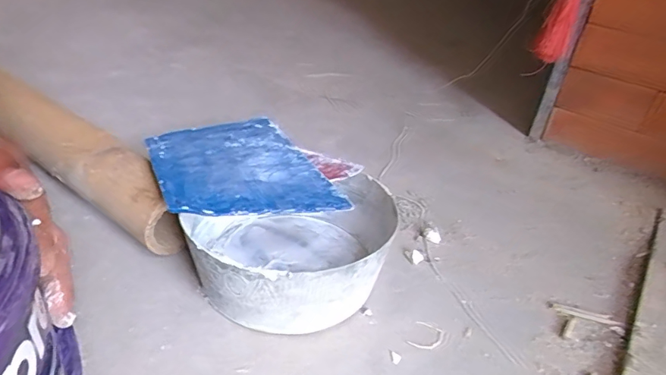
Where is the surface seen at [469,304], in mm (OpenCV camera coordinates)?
(127, 109, 429)

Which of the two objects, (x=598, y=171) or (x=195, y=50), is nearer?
(x=598, y=171)

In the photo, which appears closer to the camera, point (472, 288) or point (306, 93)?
point (472, 288)

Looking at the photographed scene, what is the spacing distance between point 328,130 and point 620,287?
1.476 ft

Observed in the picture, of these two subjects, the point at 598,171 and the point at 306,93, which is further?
the point at 306,93

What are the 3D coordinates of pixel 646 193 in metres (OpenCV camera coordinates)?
(0.431, 0.009, 0.635)

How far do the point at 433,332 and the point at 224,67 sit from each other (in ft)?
2.239

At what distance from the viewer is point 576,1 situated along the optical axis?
0.675m

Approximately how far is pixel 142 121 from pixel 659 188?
2.449ft

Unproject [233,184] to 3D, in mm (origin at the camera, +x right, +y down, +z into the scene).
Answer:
(-88, -3, 406)

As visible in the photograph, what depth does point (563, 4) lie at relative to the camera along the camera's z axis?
701 millimetres

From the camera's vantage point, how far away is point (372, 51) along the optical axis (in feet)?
3.858

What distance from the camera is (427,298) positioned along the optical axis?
0.429m

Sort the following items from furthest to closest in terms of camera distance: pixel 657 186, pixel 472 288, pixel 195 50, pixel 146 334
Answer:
pixel 195 50 > pixel 657 186 > pixel 472 288 > pixel 146 334

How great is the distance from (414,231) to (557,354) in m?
0.185

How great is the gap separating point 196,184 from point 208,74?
54.0cm

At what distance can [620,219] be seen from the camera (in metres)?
0.574

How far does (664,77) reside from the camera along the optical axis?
64.4cm

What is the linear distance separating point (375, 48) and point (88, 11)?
107.7cm

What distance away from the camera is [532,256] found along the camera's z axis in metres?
0.495

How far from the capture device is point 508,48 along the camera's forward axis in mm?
730

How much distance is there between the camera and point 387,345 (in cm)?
38.5

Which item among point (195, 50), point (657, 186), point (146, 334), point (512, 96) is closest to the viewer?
point (146, 334)
